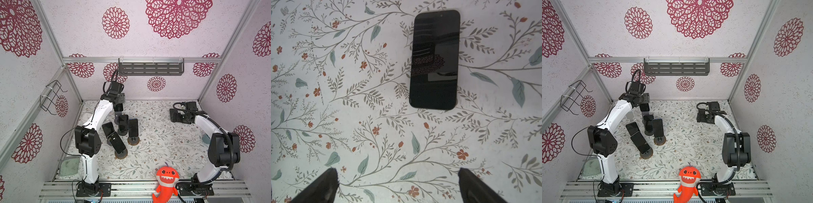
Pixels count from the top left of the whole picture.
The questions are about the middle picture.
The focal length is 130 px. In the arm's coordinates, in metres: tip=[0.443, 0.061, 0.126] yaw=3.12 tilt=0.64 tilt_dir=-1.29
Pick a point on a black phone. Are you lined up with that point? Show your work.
Black phone: pixel (434, 60)
Where the gripper would land if lowered vertically: (414, 148)
Gap right in the image ≈ 0.035 m
Gap up in the image ≈ 0.132 m
Image right, in the arm's axes = (cos(yaw), sin(yaw)) = (cos(3.12), sin(3.12)) = (-1.000, 0.022)
Image up, in the arm's axes = (-sin(yaw), cos(yaw)) = (-0.022, -1.000)
Move = gap right · image right + gap up · image up = 0.035 · (-1.000, 0.022) + 0.132 · (-0.022, -1.000) = (-0.038, -0.131) m
Goal = tip + move = (0.443, 0.061) + (-0.038, -0.131) = (0.405, -0.070) m
Length of the move = √((-0.038)² + (-0.131)²) = 0.136 m
Lined up (within 0.02 m)? 0.136 ≥ 0.02, so no
